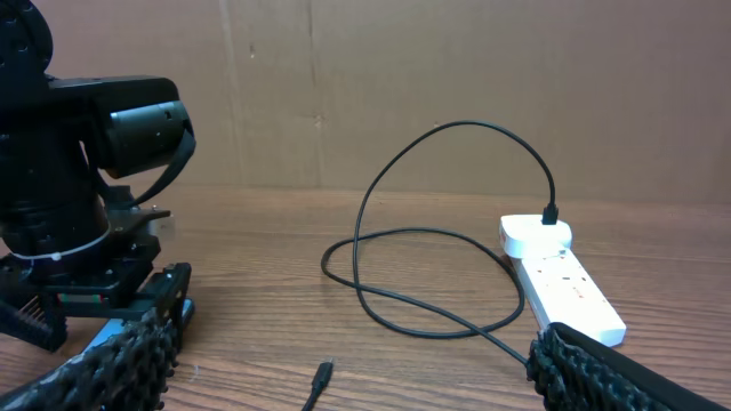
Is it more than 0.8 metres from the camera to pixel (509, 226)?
No.
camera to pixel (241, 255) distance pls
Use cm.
46.6 centimetres.
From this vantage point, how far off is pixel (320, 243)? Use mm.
Around 486 millimetres.
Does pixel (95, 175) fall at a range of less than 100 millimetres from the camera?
No.
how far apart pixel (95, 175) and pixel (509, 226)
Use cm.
About 38.1 centimetres.
